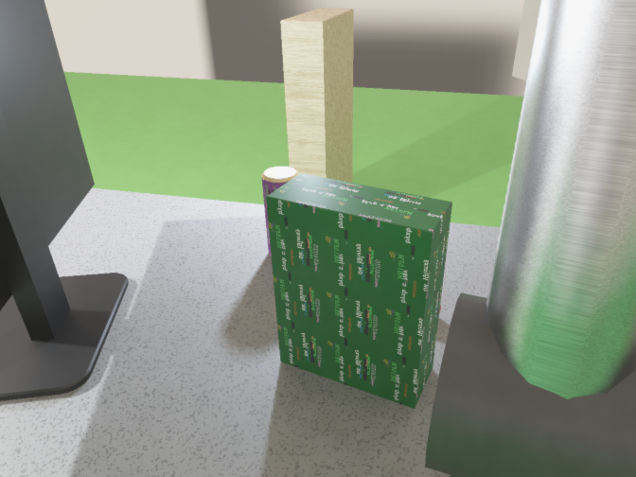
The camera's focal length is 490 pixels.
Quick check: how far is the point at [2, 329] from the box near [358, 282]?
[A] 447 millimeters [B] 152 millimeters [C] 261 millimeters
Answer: [A] 447 millimeters
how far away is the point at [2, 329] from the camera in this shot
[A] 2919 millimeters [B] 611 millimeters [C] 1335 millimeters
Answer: [B] 611 millimeters
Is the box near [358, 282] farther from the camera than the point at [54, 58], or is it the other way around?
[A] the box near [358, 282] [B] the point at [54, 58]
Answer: [B] the point at [54, 58]
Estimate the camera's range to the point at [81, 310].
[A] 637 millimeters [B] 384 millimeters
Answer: [A] 637 millimeters
